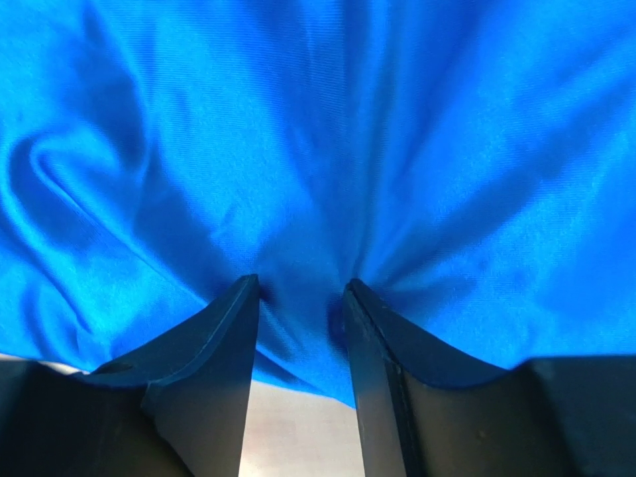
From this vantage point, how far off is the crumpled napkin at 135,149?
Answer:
around 14.5 centimetres
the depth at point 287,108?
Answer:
around 13.4 centimetres
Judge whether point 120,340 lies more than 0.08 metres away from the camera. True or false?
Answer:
true
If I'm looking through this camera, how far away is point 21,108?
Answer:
around 14.4 centimetres
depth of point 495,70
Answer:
around 12.2 centimetres
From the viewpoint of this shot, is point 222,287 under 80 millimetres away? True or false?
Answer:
false
